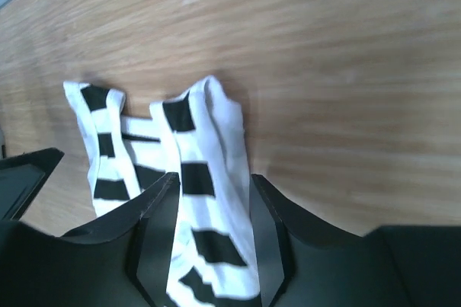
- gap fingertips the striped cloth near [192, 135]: 2.6 centimetres
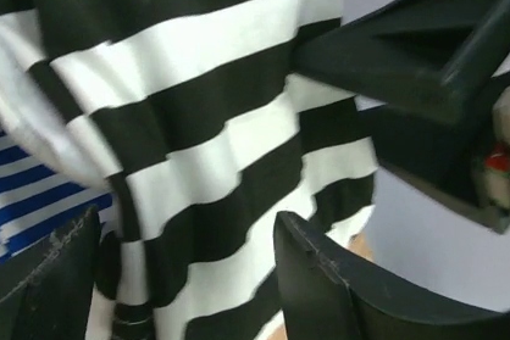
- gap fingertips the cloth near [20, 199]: 6.1 centimetres
